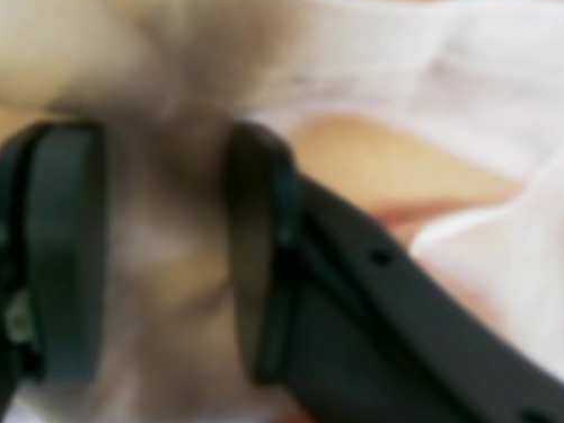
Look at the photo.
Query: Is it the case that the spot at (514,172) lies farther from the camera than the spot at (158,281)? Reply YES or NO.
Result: YES
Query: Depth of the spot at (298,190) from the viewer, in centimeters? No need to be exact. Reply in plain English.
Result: Around 9cm.
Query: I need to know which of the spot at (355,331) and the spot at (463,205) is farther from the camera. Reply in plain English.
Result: The spot at (463,205), by depth.
